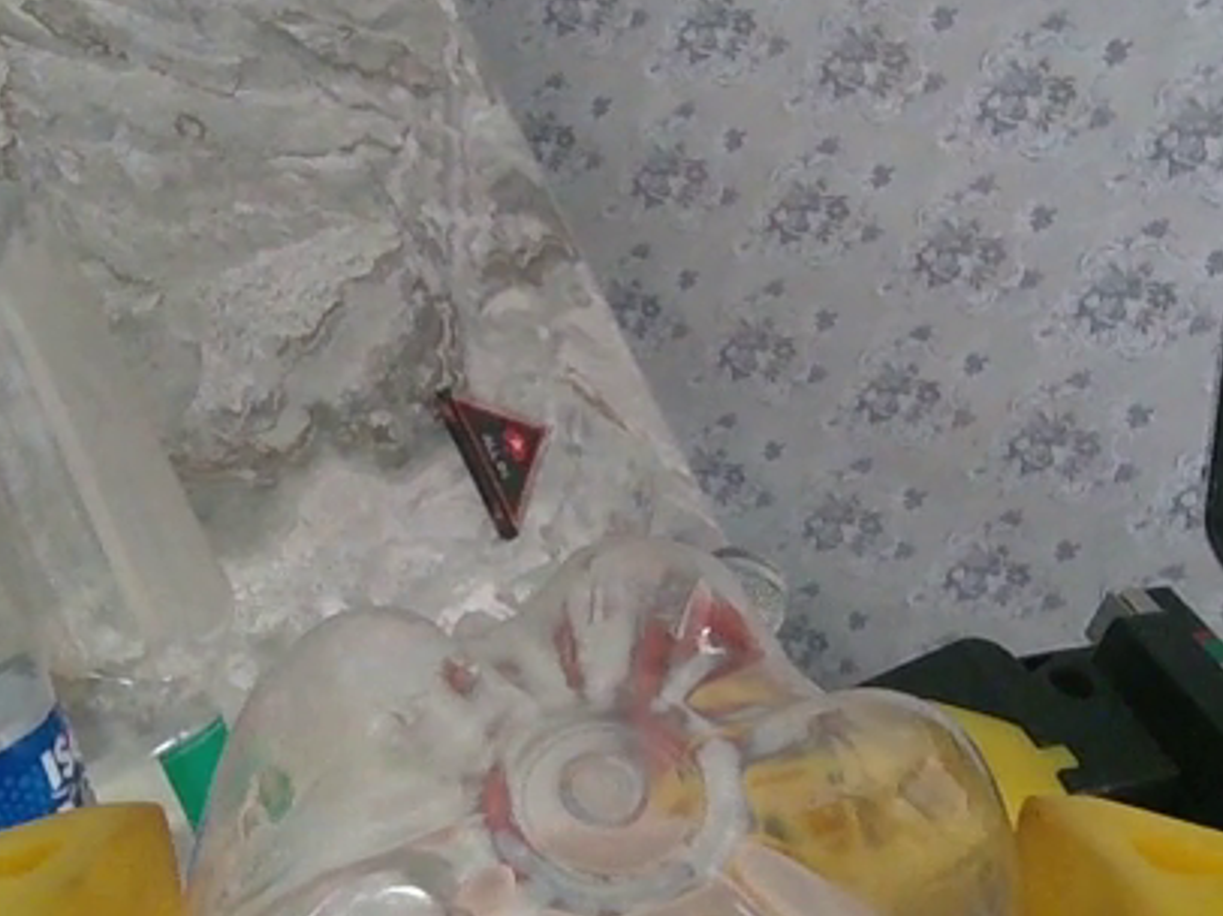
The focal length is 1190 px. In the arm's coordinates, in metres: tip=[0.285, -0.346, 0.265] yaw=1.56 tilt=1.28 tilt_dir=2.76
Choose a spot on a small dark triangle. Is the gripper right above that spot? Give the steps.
Small dark triangle: at (495, 453)
Where the gripper would land: (585, 868)
Offset right in the picture ≈ 0.217 m (measured in the arm's xy plane; from this camera angle, the point appears left of the landing spot)
Offset up in the picture ≈ 0.273 m
Picture right, in the arm's axes = (cos(yaw), sin(yaw)) = (cos(1.56), sin(1.56)) = (0.011, 1.000)
Picture up, in the arm's axes = (-sin(yaw), cos(yaw)) = (-1.000, 0.011)
Move = offset right · picture right + offset up · picture up = 0.217 · (0.011, 1.000) + 0.273 · (-1.000, 0.011) = (-0.271, 0.220) m
Goal = tip + move = (0.285, -0.346) + (-0.271, 0.220) = (0.014, -0.126) m
Distance to move = √((-0.271)² + 0.220²) = 0.349 m
Lined up (within 0.02 m)? 0.349 ≥ 0.02, so no
